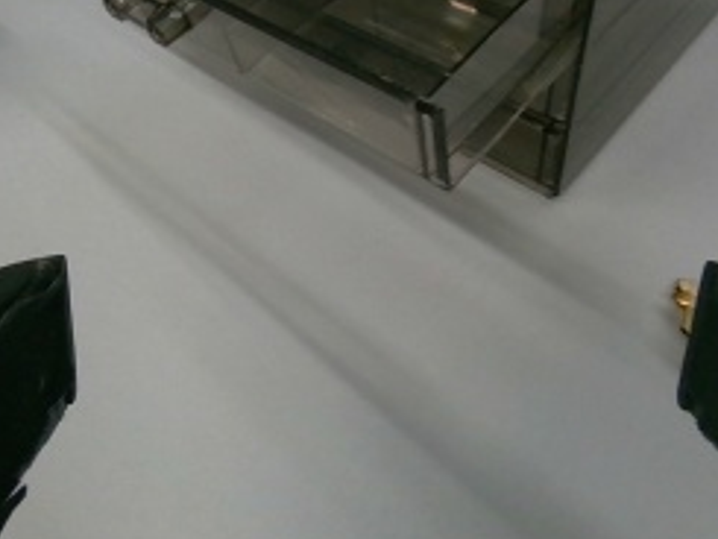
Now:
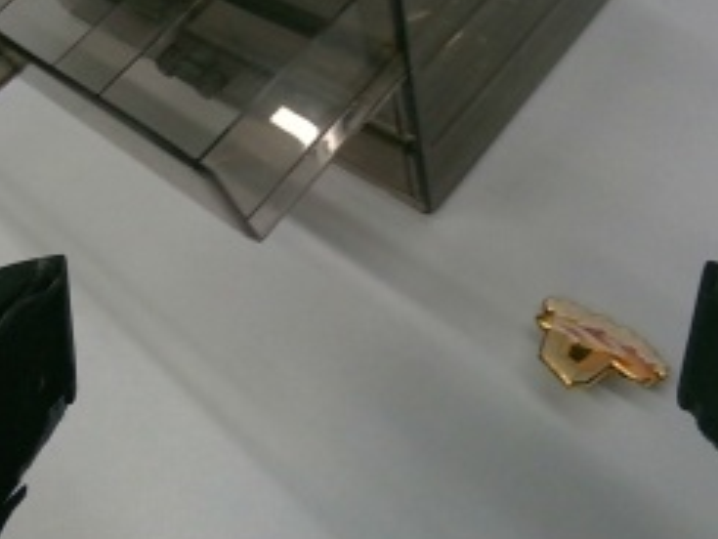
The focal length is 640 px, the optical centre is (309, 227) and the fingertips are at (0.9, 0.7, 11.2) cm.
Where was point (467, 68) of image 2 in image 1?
[617, 55]
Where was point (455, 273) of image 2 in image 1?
[583, 253]
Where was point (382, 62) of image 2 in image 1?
[555, 39]
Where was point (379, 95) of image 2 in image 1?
[555, 67]
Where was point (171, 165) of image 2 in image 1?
[380, 107]
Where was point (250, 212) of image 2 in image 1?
[448, 156]
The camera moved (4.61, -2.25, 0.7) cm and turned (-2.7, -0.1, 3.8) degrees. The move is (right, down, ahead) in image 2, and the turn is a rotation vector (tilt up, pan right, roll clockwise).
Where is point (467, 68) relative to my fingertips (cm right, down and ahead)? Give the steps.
In image 1: (617, 55)
Lens distortion: small
Corrected for the turn = (617, 55) rotated by (2.7, 0.1, -3.8) degrees = (610, 2)
Parallax in x = 610 − 467 = 143 px
Pixels from centre = 610 − 309 = 301 px
Depth = (focal length × move right − pixels from centre × move ahead) ÷ parallax = (640 × 4.61 − 301 × 0.7) ÷ 143 = (2950.4 − 210.7) ÷ 143 = 2739.7 ÷ 143 = 19.2 cm
Right of the camera = (x − centre x) × depth ÷ focal length = (467 − 309) × 19.2 ÷ 640 = 4.7 cm
Down from the camera = (y − centre y) × depth ÷ focal length = (68 − 227) × 19.2 ÷ 640 = -4.8 cm
From the fingertips = (right, down, depth) − fingertips = (4.7, -4.8, 19.2) − (0.9, 0.7, 11.2) = (3.8, -5.5, 8.0) cm
Would the fingertips close on that exact spot? no
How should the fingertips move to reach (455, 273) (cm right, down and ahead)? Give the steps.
In image 1: (583, 253)
Lens distortion: small
Corrected for the turn = (583, 253) rotated by (2.7, 0.1, -3.8) degrees = (584, 205)
Parallax in x = 584 − 455 = 129 px
Pixels from centre = 584 − 309 = 275 px
Depth = (focal length × move right − pixels from centre × move ahead) ÷ parallax = (640 × 4.61 − 275 × 0.7) ÷ 129 = (2950.4 − 192.5) ÷ 129 = 2757.9 ÷ 129 = 21.4 cm
Right of the camera = (x − centre x) × depth ÷ focal length = (455 − 309) × 21.4 ÷ 640 = 4.9 cm
Down from the camera = (y − centre y) × depth ÷ focal length = (273 − 227) × 21.4 ÷ 640 = 1.5 cm
From the fingertips = (right, down, depth) − fingertips = (4.9, 1.5, 21.4) − (0.9, 0.7, 11.2) = (4.0, 0.8, 10.2) cm
Would the fingertips close on that exact spot? no
